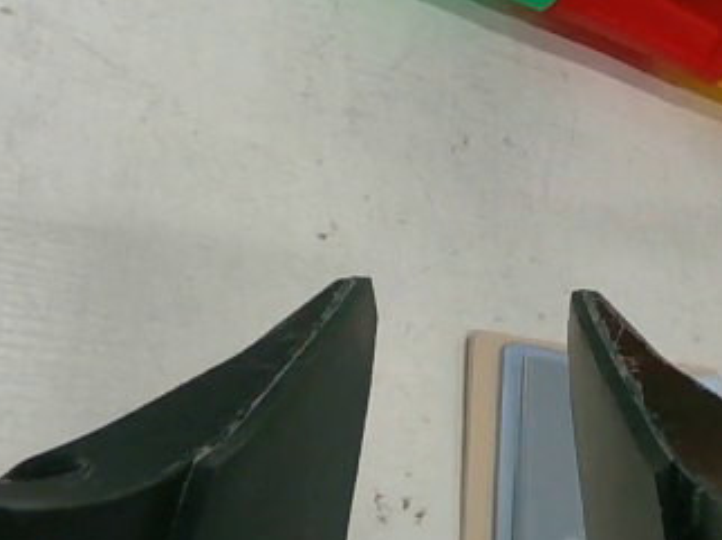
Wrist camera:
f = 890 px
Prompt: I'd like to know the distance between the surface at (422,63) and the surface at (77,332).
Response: approx. 6.9in

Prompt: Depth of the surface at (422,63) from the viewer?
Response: approx. 14.6in

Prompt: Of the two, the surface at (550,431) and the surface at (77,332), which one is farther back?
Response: the surface at (550,431)

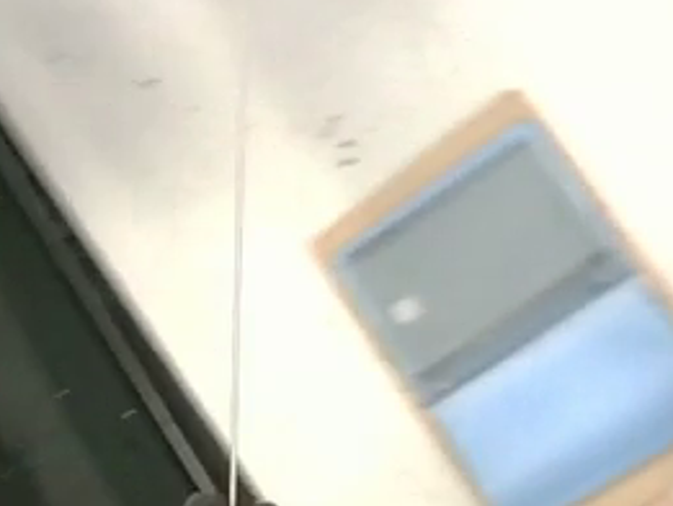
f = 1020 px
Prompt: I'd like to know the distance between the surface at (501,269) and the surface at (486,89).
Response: approx. 2.8in

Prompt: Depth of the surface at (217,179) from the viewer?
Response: approx. 17.5in

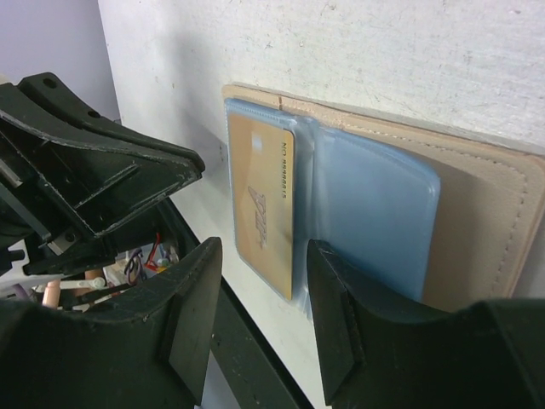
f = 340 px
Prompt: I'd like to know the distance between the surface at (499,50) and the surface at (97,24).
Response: approx. 26.2in

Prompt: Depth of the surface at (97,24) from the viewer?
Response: approx. 22.4in

